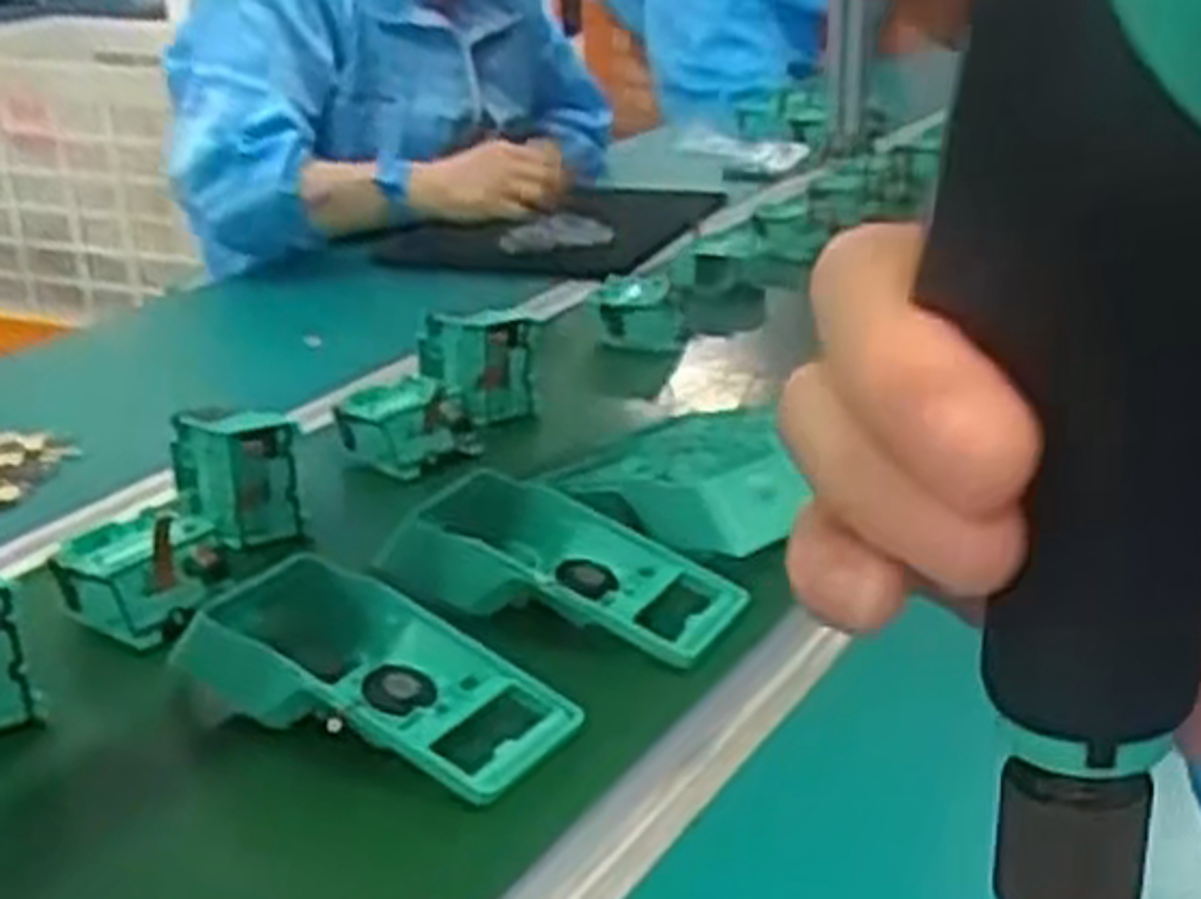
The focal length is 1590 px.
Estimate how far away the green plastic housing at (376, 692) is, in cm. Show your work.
Edge pixels: (199, 611), (567, 743)
True span ≈ 18.3 cm
Apparent span = √((567 − 199)² + (743 − 611)²) = 391 px
Depth = focal length × true span ÷ apparent span = 1590 × 18.3 ÷ 391 = 74.4 cm
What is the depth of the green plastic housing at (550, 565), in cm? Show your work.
Edge pixels: (403, 523), (744, 612)
True span ≈ 18.7 cm
Apparent span = √((744 − 403)² + (612 − 523)²) = 352 px
Depth = focal length × true span ÷ apparent span = 1590 × 18.7 ÷ 352 = 84.5 cm
